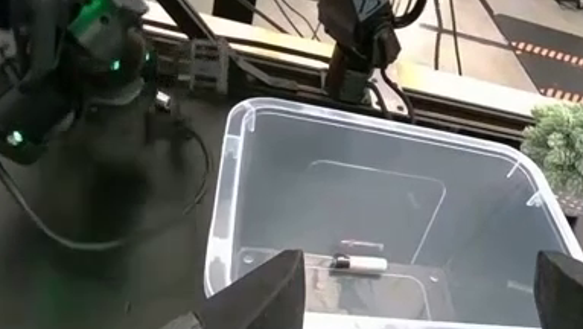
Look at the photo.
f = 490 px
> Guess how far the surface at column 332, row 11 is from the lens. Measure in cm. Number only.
54.9
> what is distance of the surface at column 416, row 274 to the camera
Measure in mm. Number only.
456
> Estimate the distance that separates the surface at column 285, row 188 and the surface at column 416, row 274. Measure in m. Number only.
0.160
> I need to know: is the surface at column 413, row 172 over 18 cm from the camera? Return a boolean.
True
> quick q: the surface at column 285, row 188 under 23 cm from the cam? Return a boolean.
False
